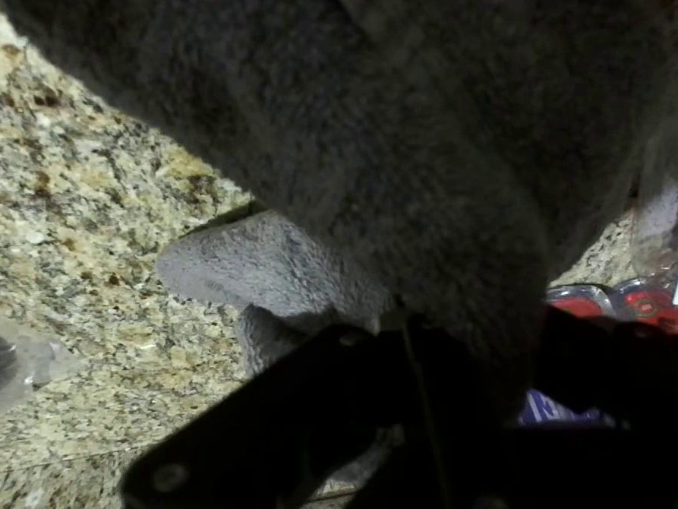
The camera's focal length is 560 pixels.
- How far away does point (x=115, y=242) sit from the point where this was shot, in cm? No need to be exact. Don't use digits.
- thirty-three centimetres
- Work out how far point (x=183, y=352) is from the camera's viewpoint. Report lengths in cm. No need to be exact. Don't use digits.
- forty-three centimetres
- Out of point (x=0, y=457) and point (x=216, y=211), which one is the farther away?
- point (x=0, y=457)
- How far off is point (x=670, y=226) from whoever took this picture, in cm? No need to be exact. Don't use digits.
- thirty-two centimetres
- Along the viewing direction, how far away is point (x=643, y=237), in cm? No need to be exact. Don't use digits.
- thirty-seven centimetres
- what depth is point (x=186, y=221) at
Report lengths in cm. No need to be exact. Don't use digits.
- thirty-three centimetres
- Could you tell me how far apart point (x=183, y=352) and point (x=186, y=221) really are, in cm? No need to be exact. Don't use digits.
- fourteen centimetres
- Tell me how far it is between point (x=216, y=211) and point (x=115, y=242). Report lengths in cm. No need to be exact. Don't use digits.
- six centimetres
